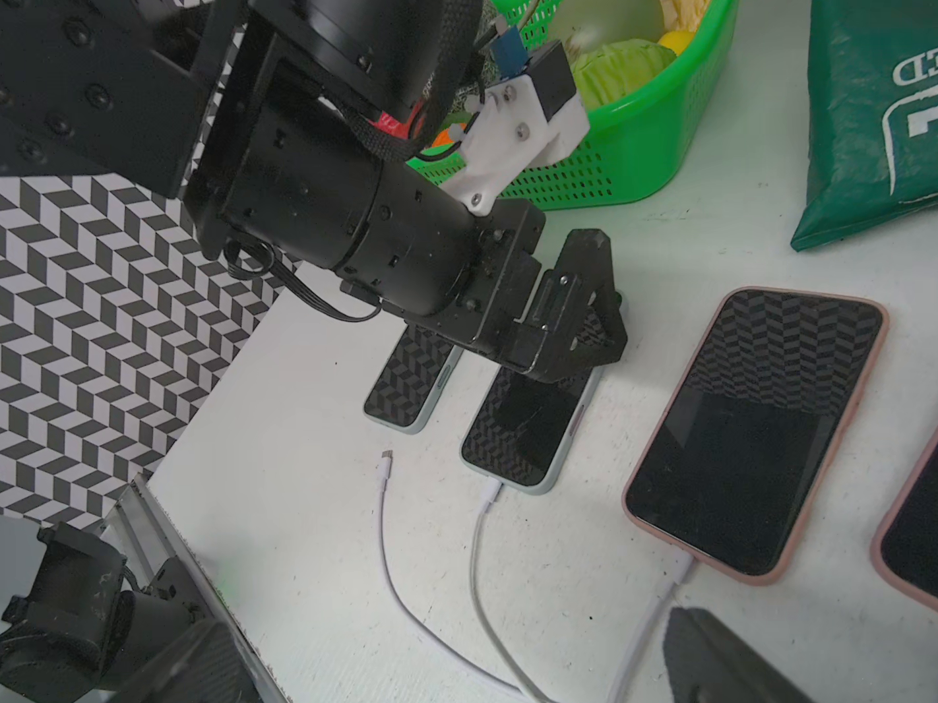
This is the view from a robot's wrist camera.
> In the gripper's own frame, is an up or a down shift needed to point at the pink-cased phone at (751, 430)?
down
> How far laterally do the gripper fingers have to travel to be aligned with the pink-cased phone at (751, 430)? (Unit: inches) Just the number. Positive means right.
+6.8
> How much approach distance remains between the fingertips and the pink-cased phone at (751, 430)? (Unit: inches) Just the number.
4.9
